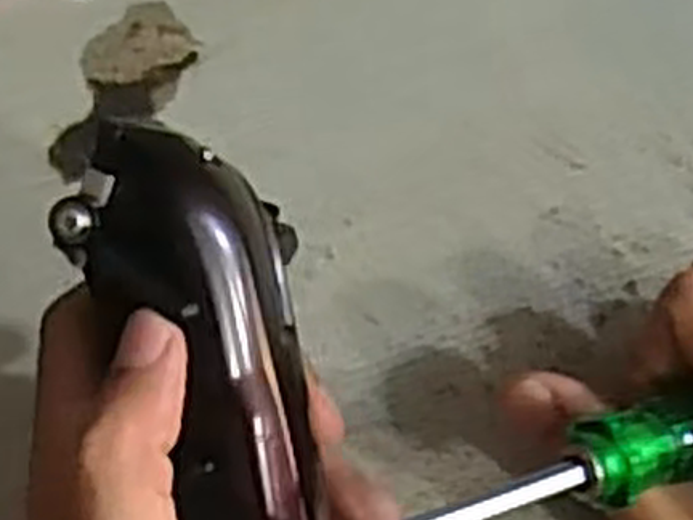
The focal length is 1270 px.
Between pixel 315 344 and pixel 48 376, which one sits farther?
pixel 315 344

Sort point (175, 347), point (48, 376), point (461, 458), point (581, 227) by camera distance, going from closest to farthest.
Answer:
point (175, 347), point (48, 376), point (461, 458), point (581, 227)

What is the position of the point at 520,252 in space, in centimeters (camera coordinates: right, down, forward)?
(5.6, -0.2, 41.1)

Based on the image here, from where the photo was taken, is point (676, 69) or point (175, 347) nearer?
point (175, 347)

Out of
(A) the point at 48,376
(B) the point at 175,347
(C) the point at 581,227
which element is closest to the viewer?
(B) the point at 175,347

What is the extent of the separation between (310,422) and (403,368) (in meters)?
0.073

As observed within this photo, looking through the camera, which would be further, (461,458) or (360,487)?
(461,458)

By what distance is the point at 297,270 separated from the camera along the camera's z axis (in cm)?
41.0

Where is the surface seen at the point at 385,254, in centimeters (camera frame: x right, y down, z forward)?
(1.3, -0.2, 41.3)

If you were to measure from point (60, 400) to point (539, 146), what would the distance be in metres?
0.196

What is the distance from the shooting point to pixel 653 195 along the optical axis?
0.419 metres

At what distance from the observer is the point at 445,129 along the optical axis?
438 millimetres

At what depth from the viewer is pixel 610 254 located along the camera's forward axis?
1.339 ft

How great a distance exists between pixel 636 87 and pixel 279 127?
0.124 metres

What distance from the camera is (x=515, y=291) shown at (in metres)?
0.404

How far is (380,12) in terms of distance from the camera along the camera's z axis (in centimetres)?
46.5

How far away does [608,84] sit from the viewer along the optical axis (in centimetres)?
44.4

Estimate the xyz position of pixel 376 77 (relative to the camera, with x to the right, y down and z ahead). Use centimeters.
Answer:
(1.0, -6.5, 45.1)

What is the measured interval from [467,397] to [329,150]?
10.3cm

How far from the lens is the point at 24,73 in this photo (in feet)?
1.490

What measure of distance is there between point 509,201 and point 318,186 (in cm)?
6.4

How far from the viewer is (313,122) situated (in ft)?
1.452
